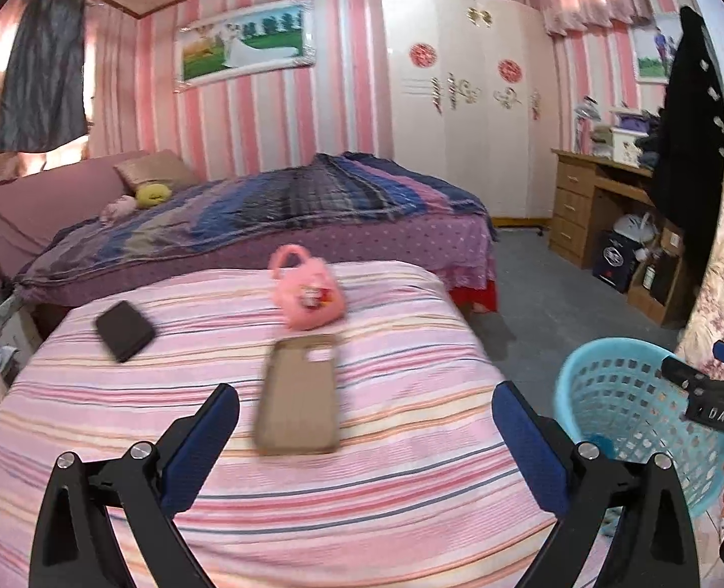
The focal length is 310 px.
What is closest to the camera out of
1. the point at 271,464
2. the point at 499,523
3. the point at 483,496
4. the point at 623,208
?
the point at 499,523

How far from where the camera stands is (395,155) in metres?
2.10

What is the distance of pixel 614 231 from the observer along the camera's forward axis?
143.3cm

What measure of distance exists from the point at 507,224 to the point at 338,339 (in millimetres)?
2535

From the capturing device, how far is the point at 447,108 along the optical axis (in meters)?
1.97

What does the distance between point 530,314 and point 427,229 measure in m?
0.71

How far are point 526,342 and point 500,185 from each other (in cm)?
169.4

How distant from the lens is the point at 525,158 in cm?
218.0

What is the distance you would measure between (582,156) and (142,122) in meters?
3.66

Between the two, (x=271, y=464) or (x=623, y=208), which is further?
(x=623, y=208)

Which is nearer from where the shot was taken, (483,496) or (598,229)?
(483,496)

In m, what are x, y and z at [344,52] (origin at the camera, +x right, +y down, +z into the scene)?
(-0.160, -2.164, 2.167)

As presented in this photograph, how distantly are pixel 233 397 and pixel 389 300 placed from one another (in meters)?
0.32

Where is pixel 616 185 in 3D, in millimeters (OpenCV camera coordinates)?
(1423, -618, 1225)

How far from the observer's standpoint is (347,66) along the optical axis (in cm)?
223.5

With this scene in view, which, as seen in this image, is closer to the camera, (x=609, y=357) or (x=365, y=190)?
(x=609, y=357)

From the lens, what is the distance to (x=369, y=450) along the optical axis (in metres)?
0.22

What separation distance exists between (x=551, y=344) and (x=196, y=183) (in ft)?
9.47

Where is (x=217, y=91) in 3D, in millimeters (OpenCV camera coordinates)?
(-1312, -1850, 2165)

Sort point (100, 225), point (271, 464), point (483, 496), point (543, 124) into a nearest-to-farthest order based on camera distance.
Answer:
point (483, 496)
point (271, 464)
point (100, 225)
point (543, 124)

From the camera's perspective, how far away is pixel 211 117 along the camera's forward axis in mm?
2273

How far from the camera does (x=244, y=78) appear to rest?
2.15m

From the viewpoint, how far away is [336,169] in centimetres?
181.6
